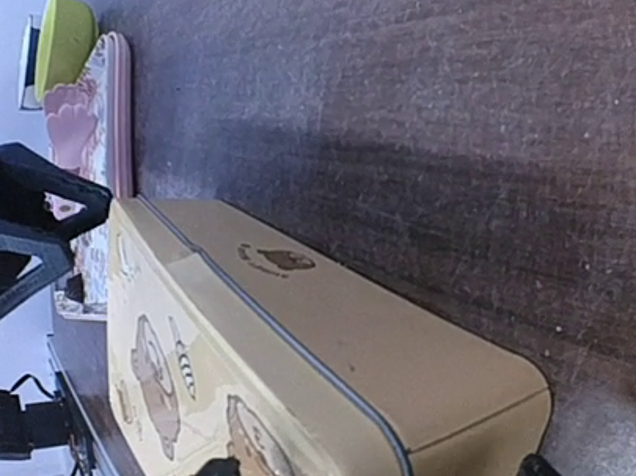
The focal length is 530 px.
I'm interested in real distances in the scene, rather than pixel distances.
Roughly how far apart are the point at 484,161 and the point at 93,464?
0.628 metres

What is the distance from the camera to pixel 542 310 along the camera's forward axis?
119mm

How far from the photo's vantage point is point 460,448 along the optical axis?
9.4cm

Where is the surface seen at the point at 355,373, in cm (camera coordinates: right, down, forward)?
(0.8, 2.8, 10.9)

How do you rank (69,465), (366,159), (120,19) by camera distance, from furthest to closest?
(69,465) > (120,19) > (366,159)

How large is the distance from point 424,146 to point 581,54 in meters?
0.053

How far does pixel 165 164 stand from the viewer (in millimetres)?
309

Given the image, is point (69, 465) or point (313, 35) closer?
point (313, 35)

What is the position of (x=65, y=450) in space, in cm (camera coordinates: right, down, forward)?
(-44.1, 37.0, 81.0)

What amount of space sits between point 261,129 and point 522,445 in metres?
0.158

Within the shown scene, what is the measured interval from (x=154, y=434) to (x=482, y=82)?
0.557ft

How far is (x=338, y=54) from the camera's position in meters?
0.175

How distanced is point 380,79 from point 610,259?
0.294 ft

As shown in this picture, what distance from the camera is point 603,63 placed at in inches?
3.99

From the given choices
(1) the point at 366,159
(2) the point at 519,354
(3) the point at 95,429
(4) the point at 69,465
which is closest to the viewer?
(2) the point at 519,354

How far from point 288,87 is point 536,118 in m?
0.109

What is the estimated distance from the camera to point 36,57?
50.7 cm

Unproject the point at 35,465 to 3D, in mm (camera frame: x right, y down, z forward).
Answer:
(-503, 405, 799)

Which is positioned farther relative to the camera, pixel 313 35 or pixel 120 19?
pixel 120 19

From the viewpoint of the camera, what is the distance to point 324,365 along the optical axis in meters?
0.111

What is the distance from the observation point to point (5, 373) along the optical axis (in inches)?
30.72

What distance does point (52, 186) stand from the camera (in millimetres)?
255
